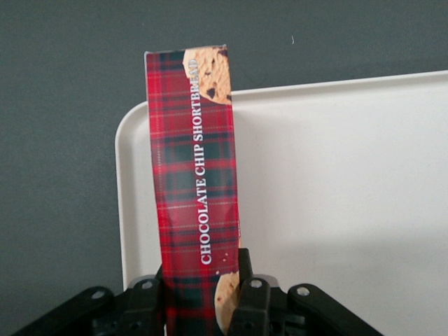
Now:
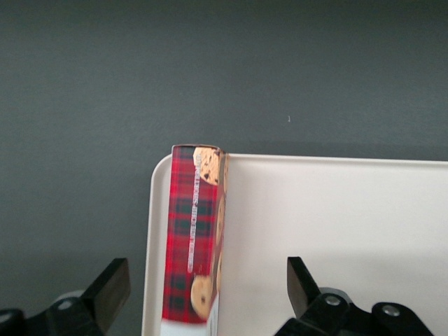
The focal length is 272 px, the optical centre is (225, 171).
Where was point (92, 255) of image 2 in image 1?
[54, 240]
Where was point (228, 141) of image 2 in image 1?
hidden
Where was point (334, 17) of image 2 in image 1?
out of view
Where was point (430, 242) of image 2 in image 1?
out of view
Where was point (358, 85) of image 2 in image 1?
out of view
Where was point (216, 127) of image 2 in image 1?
hidden
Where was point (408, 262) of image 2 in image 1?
out of view
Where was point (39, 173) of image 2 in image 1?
out of view
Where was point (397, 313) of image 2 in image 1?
on the gripper
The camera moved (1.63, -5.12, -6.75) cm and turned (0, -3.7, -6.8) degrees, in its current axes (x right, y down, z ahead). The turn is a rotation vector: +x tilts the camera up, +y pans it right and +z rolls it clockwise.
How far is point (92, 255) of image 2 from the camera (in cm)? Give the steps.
Match in image 1: (54, 240)
Lens distortion: small
Without the rotation = (54, 240) rotated by (0, 3.7, 6.8) degrees = (71, 218)
Parallax in y = 218 - 255 = -37 px
Pixels from centre = 218 - 171 = 47 px
Depth = (focal length × move down - pixels from centre × move ahead) / parallax = (272 × (-5.12) - 47 × (-6.75)) / (-37) = (-1392.64 - (-317.25)) / (-37) = -1075.39 / (-37) = 29.1 cm
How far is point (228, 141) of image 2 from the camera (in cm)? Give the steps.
Match in image 1: hidden, so can't triangulate
Estimated depth ≈ 29.5 cm
